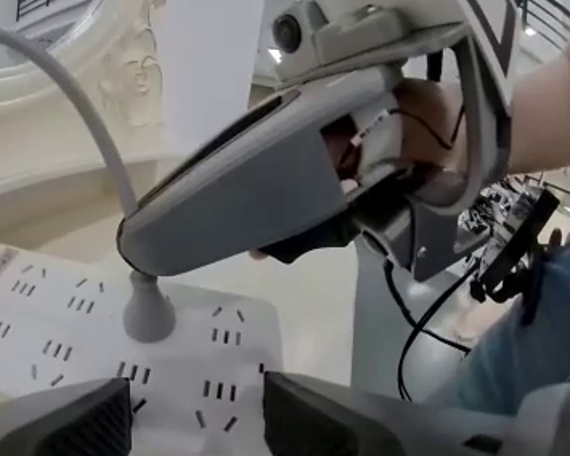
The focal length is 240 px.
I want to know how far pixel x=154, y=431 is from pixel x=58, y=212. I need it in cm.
roughly 32.7 centimetres
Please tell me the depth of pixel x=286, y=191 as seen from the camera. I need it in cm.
roughly 7.1 centimetres
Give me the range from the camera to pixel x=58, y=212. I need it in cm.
roughly 23.6 centimetres
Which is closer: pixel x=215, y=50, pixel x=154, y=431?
pixel x=154, y=431
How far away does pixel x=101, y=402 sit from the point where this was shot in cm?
roughly 4.8 centimetres
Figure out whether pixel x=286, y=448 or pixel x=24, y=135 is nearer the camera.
pixel x=286, y=448
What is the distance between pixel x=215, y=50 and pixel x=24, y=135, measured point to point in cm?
roughly 58.4 centimetres
